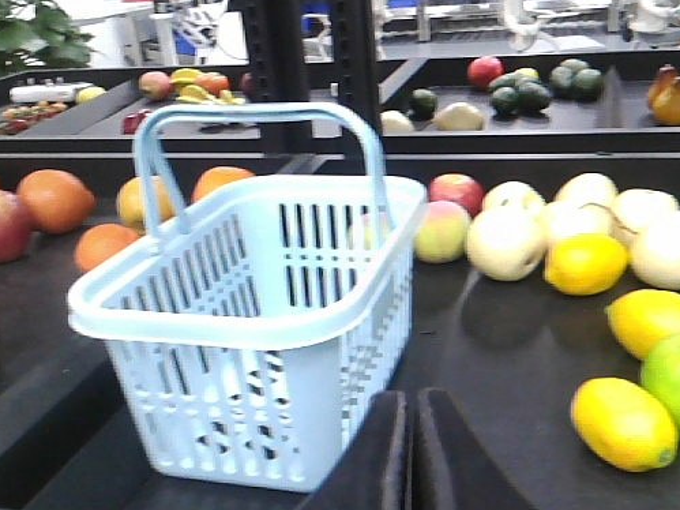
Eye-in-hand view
To move the red apple to the centre of the picture, should it be slid left or right?
(A) right (B) left

(A)

If a depth cutoff kept only the closer of the lemon and the red apple, would the lemon be cut out?
(A) no (B) yes

(A)

To centre the lemon in the photo, should the lemon be slid left or right, as seen from the camera?
(A) right (B) left

(B)

If this photo were flipped upside down, would the lemon appear above the red apple?
(A) yes (B) no

(A)

Would shifting the orange at (59, 201) a little to the left in the picture bring it closer to the lemon there?
(A) no (B) yes

(A)

